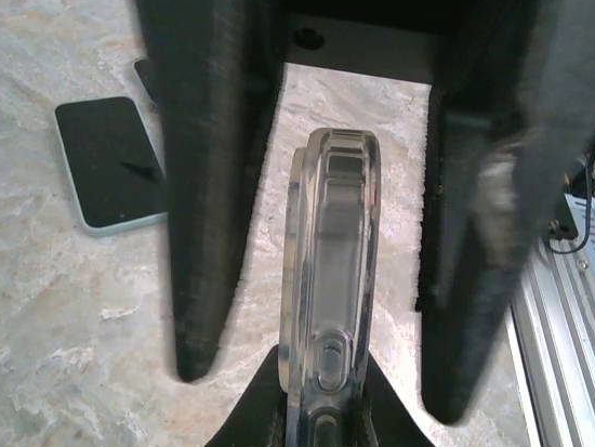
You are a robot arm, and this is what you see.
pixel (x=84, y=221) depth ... 333 mm
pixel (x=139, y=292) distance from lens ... 322 mm
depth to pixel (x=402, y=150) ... 470 mm
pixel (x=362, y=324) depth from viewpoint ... 68 mm
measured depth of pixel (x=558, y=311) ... 392 mm
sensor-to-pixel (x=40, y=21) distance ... 465 mm
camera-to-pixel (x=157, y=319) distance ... 313 mm
